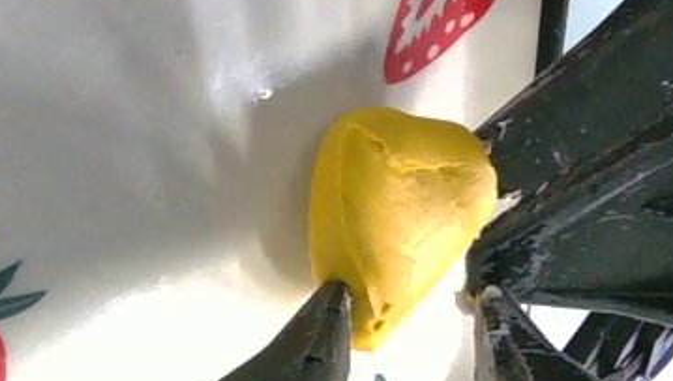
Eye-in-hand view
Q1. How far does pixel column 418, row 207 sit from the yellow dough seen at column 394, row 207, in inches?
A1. about 0.2 in

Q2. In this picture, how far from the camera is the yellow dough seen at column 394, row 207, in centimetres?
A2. about 14.6 cm

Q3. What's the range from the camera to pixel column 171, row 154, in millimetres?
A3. about 129 mm

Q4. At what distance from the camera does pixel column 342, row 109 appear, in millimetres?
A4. about 158 mm

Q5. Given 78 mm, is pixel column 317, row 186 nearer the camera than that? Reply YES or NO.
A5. NO

